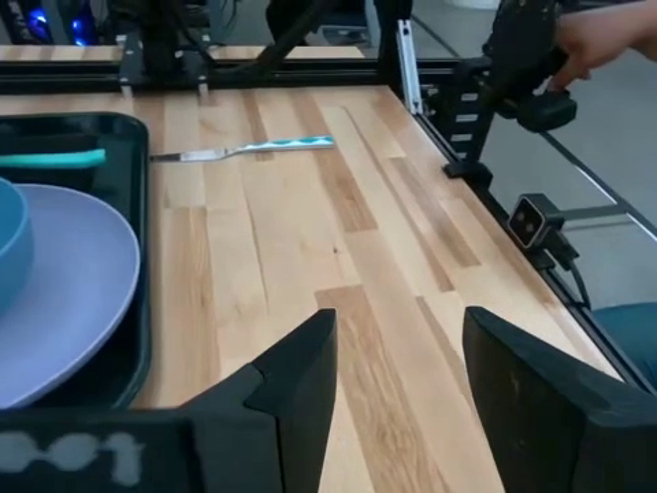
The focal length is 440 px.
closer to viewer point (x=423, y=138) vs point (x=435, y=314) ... point (x=435, y=314)
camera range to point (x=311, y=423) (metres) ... 0.075
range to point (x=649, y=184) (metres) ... 2.188
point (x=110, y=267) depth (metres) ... 0.393
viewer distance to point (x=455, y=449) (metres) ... 0.307
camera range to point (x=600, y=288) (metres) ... 1.634
